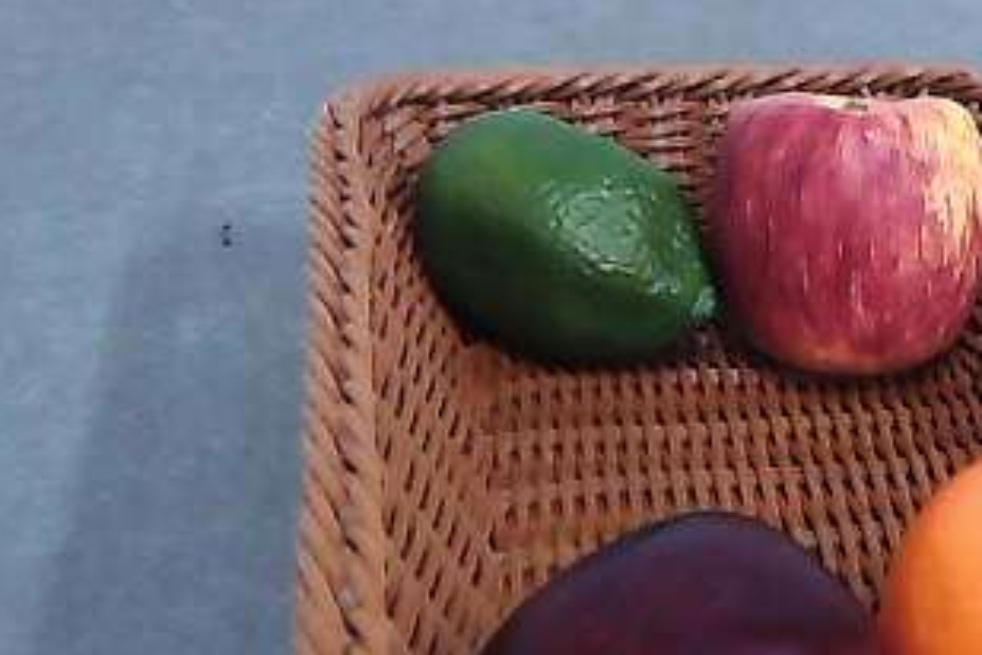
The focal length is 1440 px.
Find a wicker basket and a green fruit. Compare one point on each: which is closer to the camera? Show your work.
Wicker basket: pixel (379, 561), depth ≈ 22.5 cm
Green fruit: pixel (554, 240), depth ≈ 34.5 cm
Compare the depths: 22.5 < 34.5
Closer to the camera: wicker basket
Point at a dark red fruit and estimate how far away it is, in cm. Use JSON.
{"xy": [703, 647], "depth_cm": 20.2}
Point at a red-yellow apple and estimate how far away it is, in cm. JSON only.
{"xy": [850, 233], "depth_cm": 33.5}
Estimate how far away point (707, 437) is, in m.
0.351
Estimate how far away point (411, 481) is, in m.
0.270
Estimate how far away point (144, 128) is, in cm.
51.7
